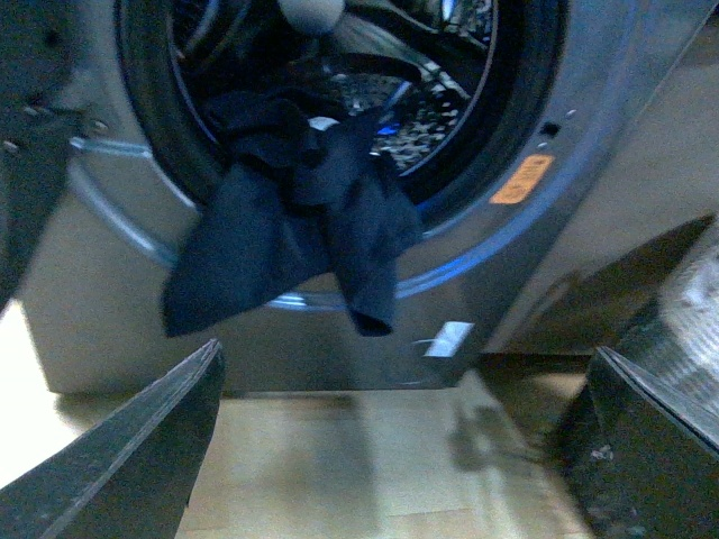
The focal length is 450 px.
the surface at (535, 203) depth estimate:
49.9 cm
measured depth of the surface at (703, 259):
53.2 cm
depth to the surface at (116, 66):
33.7 cm
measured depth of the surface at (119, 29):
32.2 cm
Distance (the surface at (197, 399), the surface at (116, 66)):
34.8 cm
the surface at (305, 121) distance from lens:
43.8 cm
